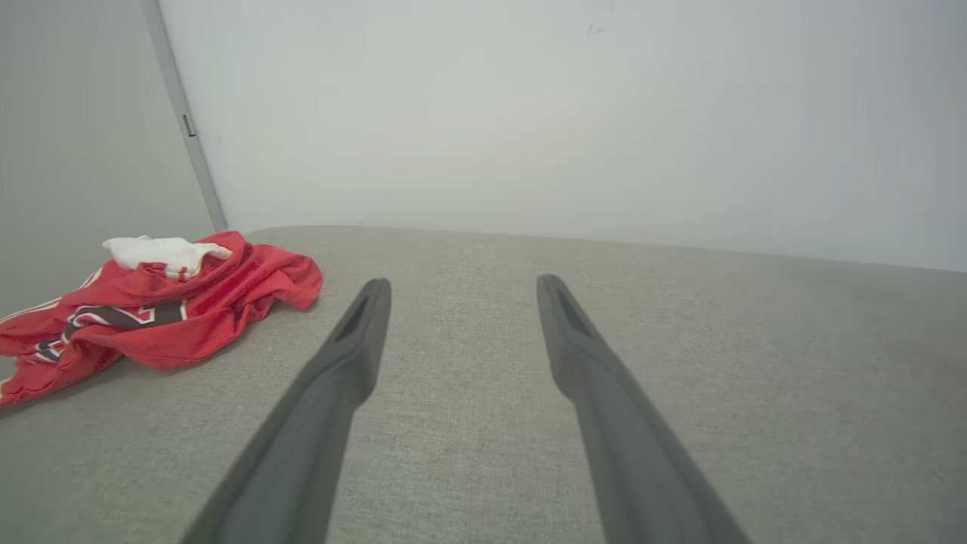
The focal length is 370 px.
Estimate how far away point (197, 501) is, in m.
0.186
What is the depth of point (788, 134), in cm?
54.8
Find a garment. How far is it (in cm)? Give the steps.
Pixel: (159, 319)
Edge pixels: (142, 263), (168, 369)
Size in the image = sqrt((168 - 142)^2 + (369 - 263)^2) = 109 px
Physical size ≈ 7.7 cm
Distance from the camera = focal length * physical size / size in the image = 370 * 7.7 / 109 = 26.1 cm
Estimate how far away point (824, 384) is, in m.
0.259
